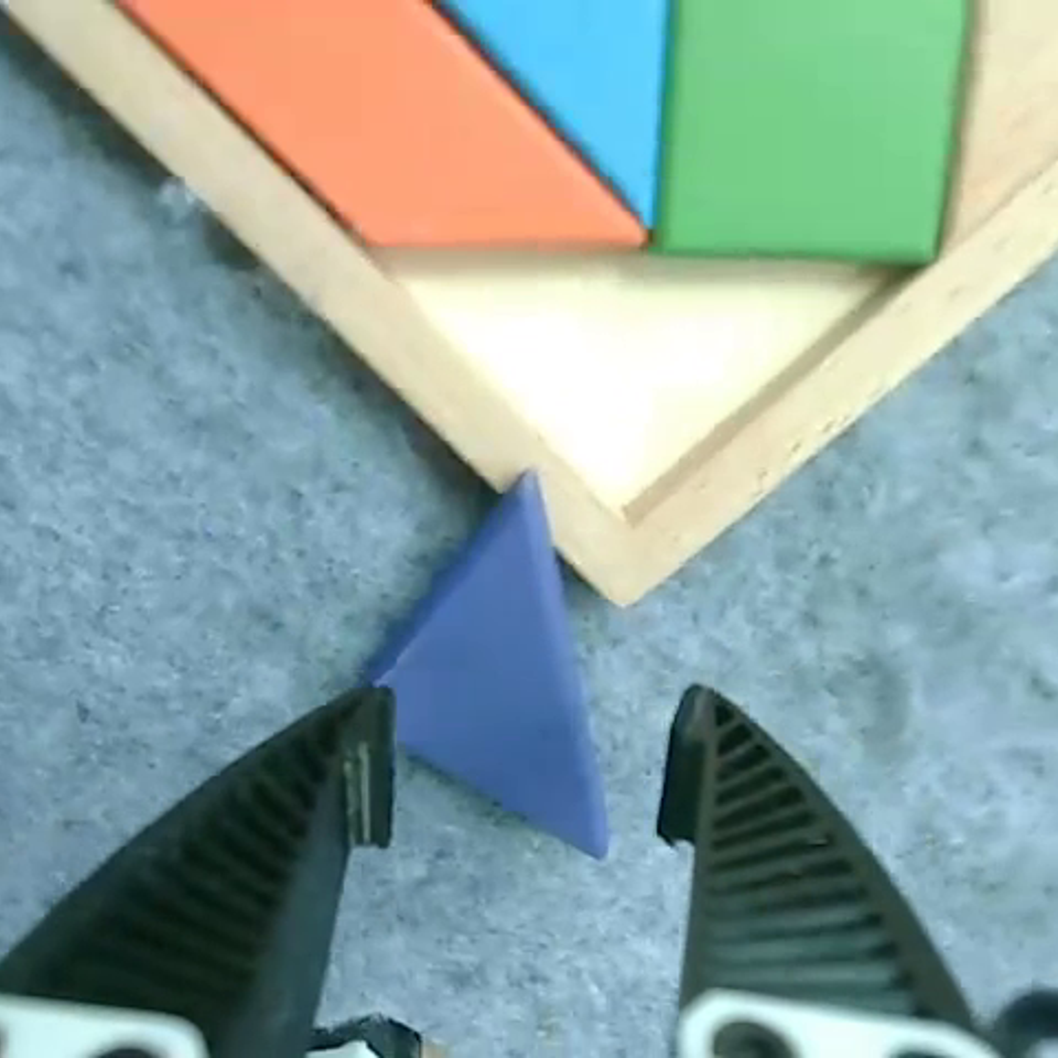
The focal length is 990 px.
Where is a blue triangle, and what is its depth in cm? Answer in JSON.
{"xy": [479, 671], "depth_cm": 14.2}
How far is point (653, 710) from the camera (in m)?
0.154
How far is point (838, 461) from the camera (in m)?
0.142
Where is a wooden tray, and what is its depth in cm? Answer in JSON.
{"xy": [664, 386], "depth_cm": 13.7}
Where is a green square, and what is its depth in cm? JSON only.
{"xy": [812, 109], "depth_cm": 11.9}
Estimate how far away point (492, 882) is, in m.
0.164
